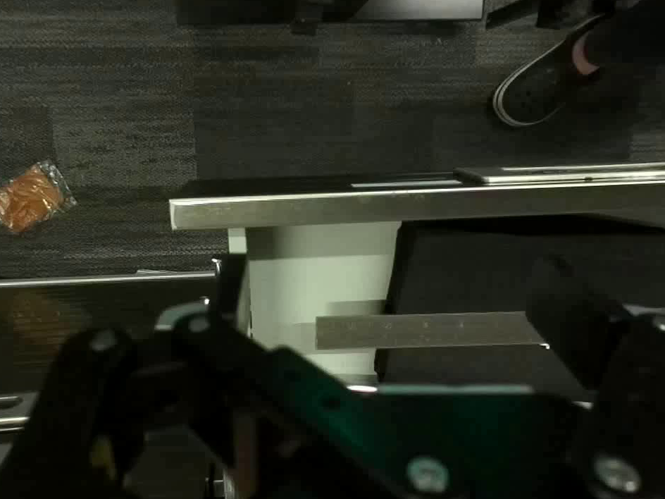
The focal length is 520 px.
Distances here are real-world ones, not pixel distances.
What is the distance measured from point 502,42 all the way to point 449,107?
0.569 feet

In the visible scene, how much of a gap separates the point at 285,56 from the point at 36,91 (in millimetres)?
531

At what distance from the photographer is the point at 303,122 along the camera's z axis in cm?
112.8

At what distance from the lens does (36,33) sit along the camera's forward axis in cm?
102.9

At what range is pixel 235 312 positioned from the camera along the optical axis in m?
0.125

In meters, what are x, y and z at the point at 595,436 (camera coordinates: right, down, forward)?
(0.037, 0.027, 0.076)

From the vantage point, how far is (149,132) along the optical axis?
1.093 meters

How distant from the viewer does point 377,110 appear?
1.142m

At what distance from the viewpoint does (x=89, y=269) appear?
1134mm

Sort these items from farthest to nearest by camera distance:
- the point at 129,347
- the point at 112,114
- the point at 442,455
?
the point at 112,114 > the point at 129,347 > the point at 442,455

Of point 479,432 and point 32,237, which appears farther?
point 32,237

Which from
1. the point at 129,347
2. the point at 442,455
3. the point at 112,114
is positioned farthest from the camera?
the point at 112,114

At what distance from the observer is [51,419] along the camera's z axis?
8.2 centimetres

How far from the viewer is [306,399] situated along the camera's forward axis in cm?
8.4

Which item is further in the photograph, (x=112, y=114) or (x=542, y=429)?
(x=112, y=114)

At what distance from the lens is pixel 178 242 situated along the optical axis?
114.6 cm

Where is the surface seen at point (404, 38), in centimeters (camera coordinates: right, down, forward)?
(15.1, -45.1, 111.9)

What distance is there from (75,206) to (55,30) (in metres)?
0.365

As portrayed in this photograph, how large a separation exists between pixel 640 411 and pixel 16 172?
4.091 feet

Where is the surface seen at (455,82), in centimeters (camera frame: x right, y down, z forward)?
(26.6, -36.5, 115.0)

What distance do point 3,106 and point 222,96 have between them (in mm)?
459

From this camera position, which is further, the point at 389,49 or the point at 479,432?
the point at 389,49

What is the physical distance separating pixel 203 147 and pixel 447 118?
0.540 metres
